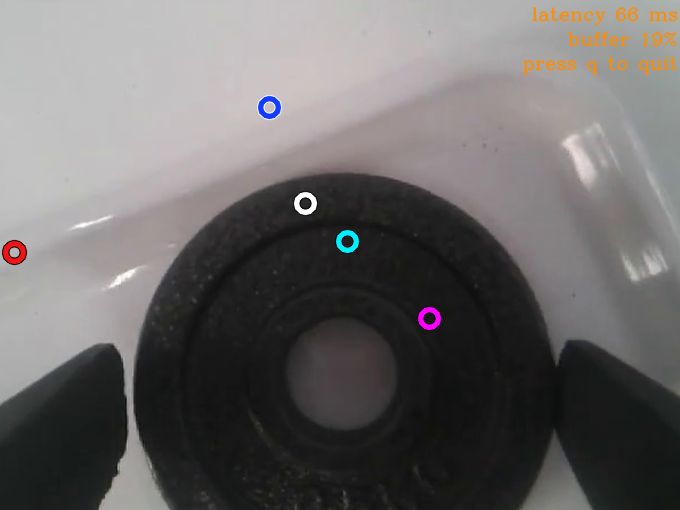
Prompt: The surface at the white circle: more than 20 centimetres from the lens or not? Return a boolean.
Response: False

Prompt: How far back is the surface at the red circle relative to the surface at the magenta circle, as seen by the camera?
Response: 2.7 centimetres.

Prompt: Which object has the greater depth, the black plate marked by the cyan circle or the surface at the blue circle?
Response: The surface at the blue circle.

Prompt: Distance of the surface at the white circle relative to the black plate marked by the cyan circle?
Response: 1.2 centimetres.

